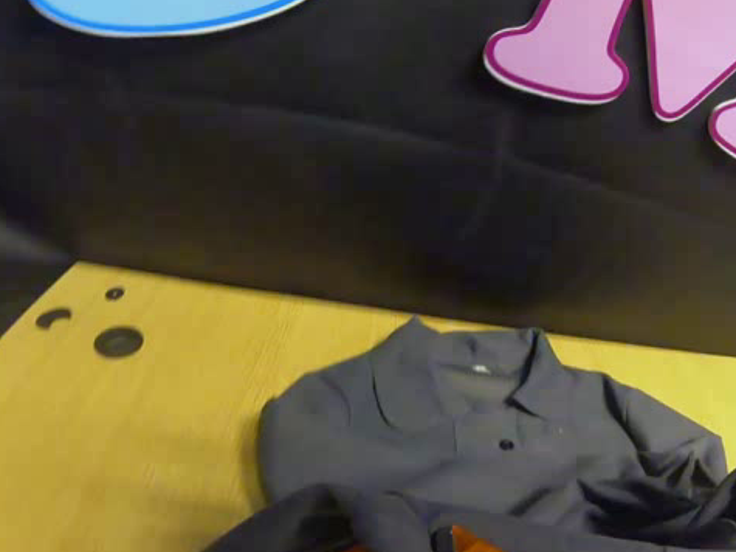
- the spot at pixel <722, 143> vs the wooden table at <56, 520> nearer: The wooden table at <56, 520>
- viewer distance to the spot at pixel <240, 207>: 0.473 m
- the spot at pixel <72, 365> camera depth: 0.443 m
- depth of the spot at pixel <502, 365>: 0.524 m
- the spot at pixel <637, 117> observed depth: 0.355 m
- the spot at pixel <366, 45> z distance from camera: 0.342 m
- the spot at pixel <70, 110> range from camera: 0.385 m
